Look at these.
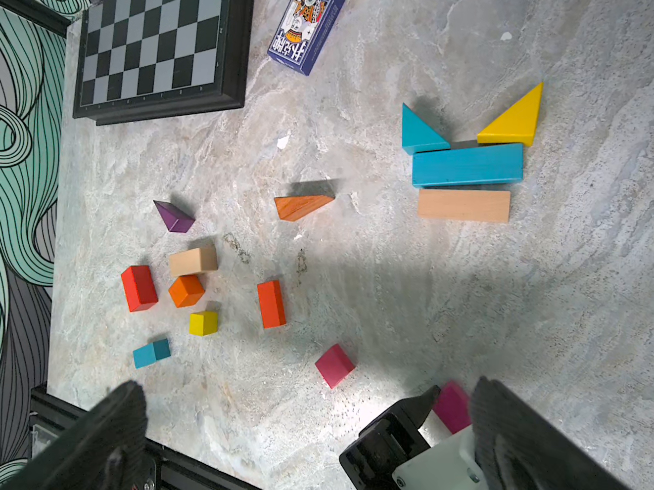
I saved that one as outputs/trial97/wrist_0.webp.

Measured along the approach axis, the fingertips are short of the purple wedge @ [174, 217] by 35 cm.
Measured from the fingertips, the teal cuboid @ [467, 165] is 27 cm away.
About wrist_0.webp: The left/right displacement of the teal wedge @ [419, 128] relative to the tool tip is 10 cm right.
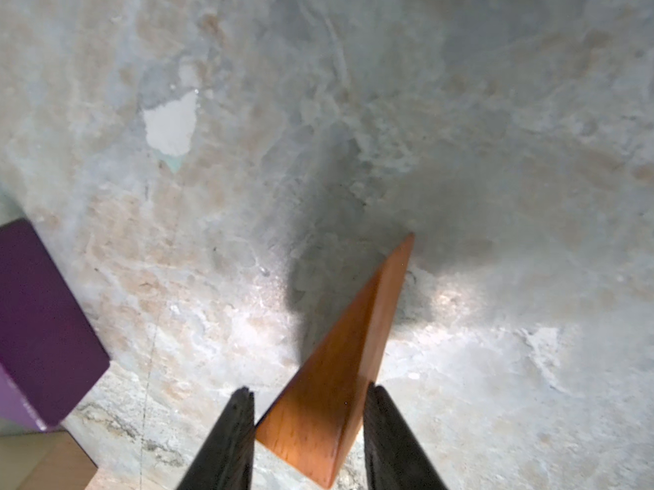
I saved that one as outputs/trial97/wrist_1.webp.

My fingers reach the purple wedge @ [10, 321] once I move 9 cm left, 2 cm up and 2 cm forward.
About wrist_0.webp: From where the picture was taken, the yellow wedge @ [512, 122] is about 28 cm away.
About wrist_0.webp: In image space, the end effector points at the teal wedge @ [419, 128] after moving up.
